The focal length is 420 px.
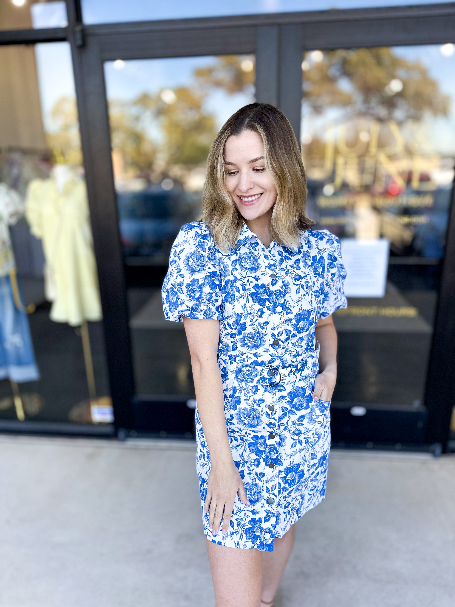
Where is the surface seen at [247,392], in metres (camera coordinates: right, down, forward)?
(0.06, 0.25, 1.16)

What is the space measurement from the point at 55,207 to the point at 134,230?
176 inches

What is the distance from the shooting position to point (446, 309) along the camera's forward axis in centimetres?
227

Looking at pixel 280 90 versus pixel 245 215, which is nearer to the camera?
pixel 245 215

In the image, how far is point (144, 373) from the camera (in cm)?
330

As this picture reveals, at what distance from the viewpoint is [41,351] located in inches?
133

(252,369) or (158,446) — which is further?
(158,446)

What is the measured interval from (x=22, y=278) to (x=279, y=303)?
2198 mm

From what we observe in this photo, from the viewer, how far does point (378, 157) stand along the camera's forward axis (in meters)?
2.74

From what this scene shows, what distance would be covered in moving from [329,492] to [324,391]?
1.18m

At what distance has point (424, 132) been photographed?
281 centimetres

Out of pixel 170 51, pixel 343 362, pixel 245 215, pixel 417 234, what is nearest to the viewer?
pixel 245 215

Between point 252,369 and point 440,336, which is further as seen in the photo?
point 440,336

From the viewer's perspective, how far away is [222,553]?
118 centimetres

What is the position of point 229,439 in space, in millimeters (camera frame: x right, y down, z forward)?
(6, 394, 1216)

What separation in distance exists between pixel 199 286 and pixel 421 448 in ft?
6.79

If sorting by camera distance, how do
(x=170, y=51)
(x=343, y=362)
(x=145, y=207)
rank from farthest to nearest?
1. (x=145, y=207)
2. (x=343, y=362)
3. (x=170, y=51)

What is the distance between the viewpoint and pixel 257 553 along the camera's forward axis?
120 cm

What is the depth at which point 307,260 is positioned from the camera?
1189 mm

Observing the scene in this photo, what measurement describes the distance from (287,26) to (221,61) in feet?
11.3

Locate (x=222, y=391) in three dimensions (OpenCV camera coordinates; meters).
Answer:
(-0.01, 0.23, 1.11)

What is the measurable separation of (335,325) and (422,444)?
864mm

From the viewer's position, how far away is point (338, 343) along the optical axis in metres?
2.99
